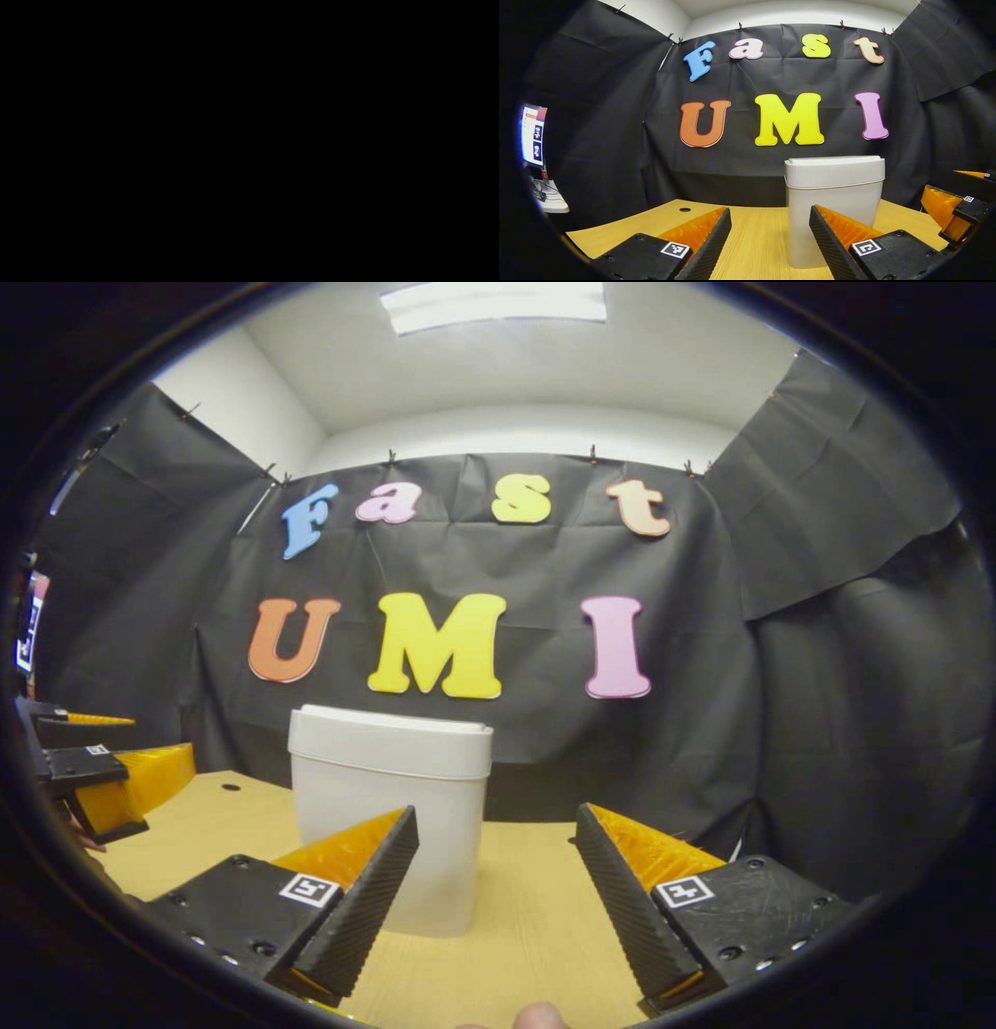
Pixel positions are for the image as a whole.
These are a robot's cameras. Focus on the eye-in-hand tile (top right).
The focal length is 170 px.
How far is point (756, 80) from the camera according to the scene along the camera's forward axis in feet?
2.77

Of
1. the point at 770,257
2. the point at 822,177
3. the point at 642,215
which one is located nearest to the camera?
the point at 822,177

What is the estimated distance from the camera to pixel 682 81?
3.053 feet

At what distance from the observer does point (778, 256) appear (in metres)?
0.32

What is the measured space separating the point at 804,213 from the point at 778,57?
3.015 feet

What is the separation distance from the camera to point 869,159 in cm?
22.8

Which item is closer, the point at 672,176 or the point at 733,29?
the point at 672,176

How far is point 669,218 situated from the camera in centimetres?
52.1

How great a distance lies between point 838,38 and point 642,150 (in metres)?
1.46

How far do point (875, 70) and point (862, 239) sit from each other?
1.09 metres

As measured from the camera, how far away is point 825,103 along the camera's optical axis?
751 millimetres

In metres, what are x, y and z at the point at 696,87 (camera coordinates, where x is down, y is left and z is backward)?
(-0.352, 0.315, -0.909)

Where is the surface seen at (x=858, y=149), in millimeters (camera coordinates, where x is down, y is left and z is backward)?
(50, -545, -680)

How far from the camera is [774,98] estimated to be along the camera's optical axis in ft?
2.63

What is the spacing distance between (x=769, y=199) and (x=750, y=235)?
0.932ft

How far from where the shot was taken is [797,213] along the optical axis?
25.3 centimetres

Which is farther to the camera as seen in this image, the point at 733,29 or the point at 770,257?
the point at 733,29

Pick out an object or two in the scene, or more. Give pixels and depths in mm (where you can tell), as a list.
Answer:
- white bin [834,204]: 234 mm
- lit screen [533,135]
- wooden desk [753,255]: 327 mm
- small white shelf [550,201]
